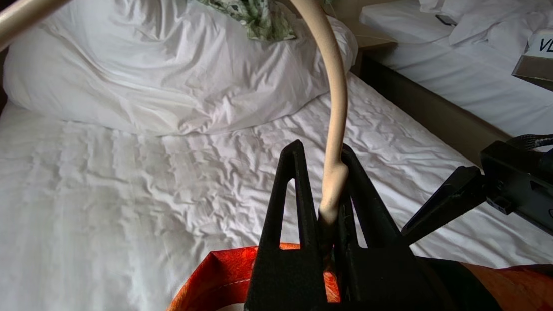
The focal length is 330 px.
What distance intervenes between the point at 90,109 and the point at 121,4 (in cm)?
30.8

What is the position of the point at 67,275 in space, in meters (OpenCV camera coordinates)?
(-0.373, 0.215, 0.581)

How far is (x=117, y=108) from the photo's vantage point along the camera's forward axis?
907 mm

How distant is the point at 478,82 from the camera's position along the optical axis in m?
1.356

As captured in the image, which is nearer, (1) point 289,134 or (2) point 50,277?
(2) point 50,277

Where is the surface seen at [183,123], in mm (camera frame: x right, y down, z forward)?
(-252, -86, 892)

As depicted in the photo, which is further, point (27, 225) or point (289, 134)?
point (289, 134)

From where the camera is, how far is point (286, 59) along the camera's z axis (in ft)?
3.042

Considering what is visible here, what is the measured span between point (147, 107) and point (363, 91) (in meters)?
0.666

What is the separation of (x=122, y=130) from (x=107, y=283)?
486mm

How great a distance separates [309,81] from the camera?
0.976 m

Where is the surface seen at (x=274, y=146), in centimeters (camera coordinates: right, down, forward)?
(-0.5, -2.5, 86.3)

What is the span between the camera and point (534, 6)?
4.579 feet

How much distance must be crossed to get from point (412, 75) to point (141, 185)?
1481 millimetres

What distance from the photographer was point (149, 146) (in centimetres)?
88.3

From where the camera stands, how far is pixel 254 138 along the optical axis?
0.891 m

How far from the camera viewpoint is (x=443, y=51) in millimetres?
1468

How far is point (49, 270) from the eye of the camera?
0.591m

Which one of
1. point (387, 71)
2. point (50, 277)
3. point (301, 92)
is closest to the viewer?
point (50, 277)

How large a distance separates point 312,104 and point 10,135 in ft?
2.851

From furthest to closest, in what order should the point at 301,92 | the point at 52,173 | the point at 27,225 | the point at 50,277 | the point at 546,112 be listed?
the point at 546,112 → the point at 301,92 → the point at 52,173 → the point at 27,225 → the point at 50,277

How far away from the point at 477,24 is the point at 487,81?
0.827 ft

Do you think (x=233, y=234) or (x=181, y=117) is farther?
(x=181, y=117)
